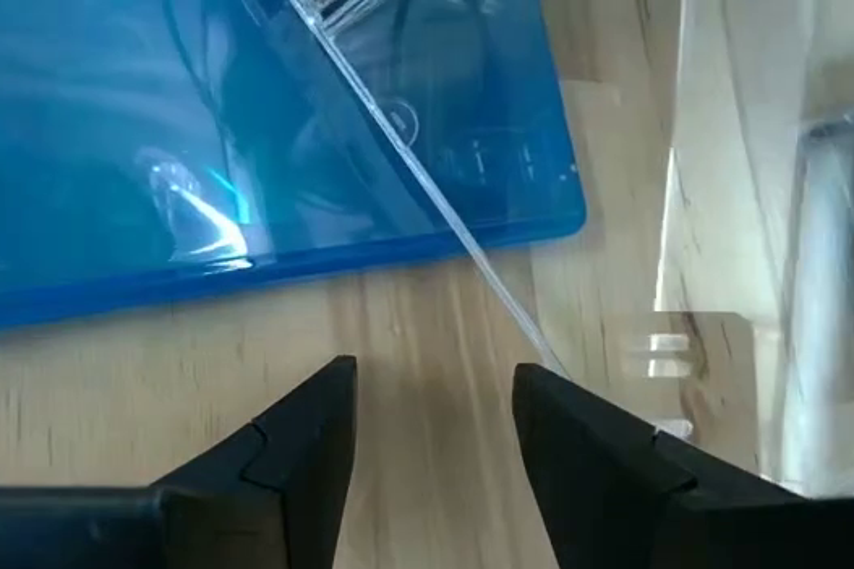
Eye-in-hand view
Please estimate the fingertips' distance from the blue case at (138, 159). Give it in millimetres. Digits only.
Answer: 75
